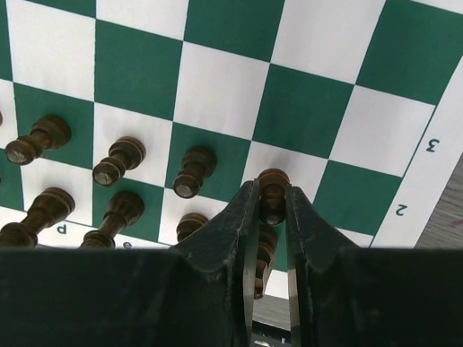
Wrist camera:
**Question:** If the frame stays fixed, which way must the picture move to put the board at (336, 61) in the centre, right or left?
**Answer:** left

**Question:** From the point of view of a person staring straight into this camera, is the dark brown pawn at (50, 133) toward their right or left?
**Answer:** right

